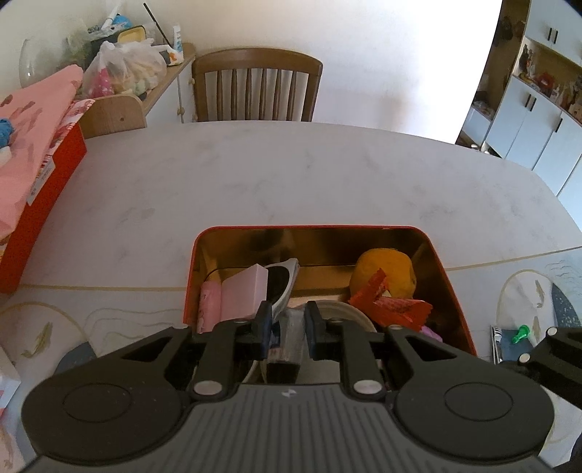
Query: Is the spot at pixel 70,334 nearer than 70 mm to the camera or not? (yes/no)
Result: No
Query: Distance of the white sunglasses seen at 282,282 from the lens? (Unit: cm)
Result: About 20.3 cm from the camera.
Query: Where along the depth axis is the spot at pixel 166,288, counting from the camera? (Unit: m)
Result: 0.224 m or so.
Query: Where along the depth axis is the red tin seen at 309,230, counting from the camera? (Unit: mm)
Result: That's 200 mm.
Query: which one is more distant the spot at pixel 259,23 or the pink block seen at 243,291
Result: My answer is the spot at pixel 259,23.
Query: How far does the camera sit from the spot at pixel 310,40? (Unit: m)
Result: The spot at pixel 310,40 sits about 0.810 m away.
